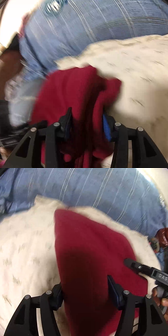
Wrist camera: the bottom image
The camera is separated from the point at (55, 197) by 0.222 m.
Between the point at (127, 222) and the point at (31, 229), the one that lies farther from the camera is the point at (127, 222).
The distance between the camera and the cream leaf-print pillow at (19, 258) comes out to 0.099 m.
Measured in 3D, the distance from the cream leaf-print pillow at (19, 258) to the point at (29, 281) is 0.044 m.
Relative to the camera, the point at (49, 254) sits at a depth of 0.126 m.
